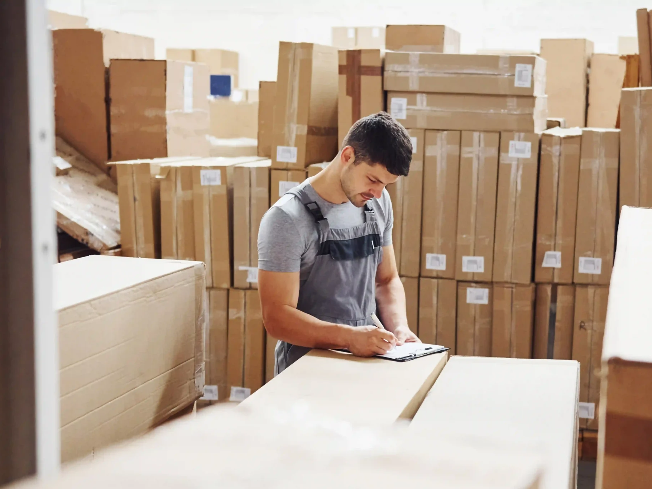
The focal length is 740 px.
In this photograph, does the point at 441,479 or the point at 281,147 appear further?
the point at 281,147

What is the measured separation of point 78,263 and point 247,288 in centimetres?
189

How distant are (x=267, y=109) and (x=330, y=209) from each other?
6.62 ft

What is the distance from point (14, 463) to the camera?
30.2 inches

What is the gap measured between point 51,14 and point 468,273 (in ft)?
10.8

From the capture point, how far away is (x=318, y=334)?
2176mm

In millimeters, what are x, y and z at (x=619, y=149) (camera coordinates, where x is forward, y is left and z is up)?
(3540, -1438, 465)

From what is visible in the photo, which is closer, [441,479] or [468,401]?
[441,479]

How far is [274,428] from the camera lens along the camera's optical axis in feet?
2.67

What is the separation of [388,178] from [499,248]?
1.51m

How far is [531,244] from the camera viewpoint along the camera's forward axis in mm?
3667

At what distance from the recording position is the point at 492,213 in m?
3.68

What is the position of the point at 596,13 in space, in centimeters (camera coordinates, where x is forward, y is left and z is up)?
(753, -281, 241)

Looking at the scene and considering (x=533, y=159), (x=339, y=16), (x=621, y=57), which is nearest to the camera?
(x=533, y=159)

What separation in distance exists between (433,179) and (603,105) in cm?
290

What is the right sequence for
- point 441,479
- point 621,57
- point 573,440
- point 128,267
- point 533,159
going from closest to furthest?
point 441,479
point 573,440
point 128,267
point 533,159
point 621,57

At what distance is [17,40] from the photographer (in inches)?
27.9

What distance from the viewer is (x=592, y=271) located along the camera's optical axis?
3.63 m

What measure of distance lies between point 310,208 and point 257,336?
1795 millimetres

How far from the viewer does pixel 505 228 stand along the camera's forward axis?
12.1 ft

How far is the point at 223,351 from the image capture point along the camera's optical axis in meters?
4.03

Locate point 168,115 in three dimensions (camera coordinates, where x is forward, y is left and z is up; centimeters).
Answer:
(459, 96, 79)

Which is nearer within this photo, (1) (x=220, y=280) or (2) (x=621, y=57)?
(1) (x=220, y=280)
